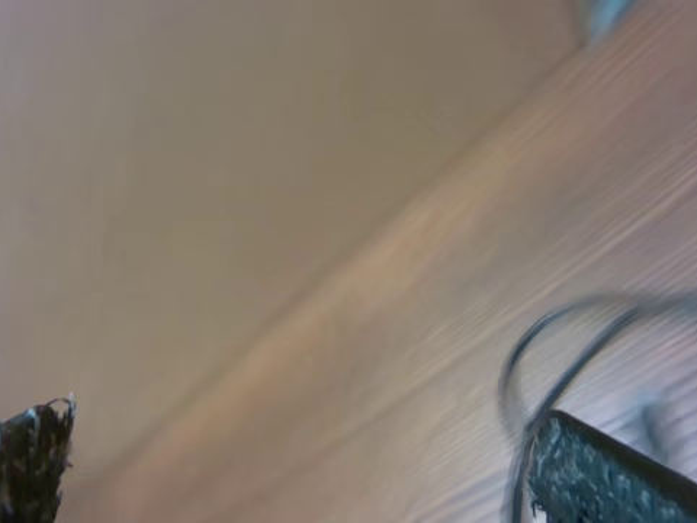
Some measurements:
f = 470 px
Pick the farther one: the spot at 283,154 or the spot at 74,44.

The spot at 283,154

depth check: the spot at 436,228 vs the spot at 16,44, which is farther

The spot at 436,228

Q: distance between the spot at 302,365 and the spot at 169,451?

About 23.4 centimeters

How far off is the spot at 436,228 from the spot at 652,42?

About 22.2 centimeters

